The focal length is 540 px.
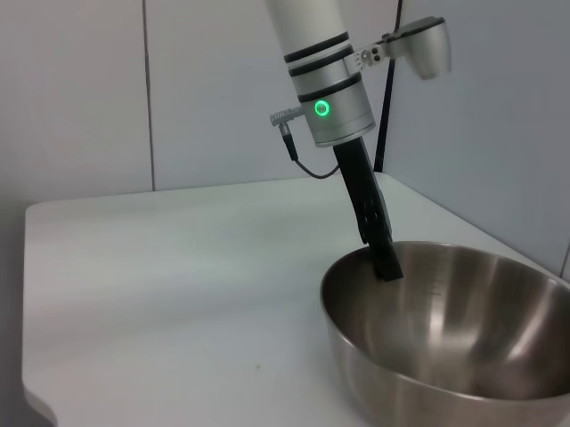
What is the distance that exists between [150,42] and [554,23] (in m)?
0.511

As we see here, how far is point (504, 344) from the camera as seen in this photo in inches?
18.78

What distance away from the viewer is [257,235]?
724mm

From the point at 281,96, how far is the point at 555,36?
1.300 ft

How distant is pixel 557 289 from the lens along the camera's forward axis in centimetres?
45.4

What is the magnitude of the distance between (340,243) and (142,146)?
33.1 centimetres

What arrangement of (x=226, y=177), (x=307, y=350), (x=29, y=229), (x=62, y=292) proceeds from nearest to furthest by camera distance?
(x=307, y=350) → (x=62, y=292) → (x=29, y=229) → (x=226, y=177)

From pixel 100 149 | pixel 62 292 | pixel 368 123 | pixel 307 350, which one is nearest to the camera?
pixel 368 123

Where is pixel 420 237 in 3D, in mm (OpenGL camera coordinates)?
(180, -32, -749)

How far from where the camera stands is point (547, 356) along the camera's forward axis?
442 mm

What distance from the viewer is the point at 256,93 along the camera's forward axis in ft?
2.765

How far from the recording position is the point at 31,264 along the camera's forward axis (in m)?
0.622

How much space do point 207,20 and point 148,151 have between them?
0.687 ft

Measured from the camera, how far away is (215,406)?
17.18 inches

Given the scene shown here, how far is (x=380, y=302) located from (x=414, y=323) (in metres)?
0.039

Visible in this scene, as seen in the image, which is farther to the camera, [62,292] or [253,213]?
[253,213]

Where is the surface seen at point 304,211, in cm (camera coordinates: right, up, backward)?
(2.0, 0.5, -81.1)

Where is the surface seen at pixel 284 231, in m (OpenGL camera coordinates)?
(-0.009, -0.023, -0.741)

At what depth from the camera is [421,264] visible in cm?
52.2

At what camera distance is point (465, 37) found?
75.6cm

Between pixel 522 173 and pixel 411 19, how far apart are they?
32.2 centimetres

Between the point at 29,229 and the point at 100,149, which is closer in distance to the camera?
the point at 29,229

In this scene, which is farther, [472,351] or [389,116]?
[389,116]
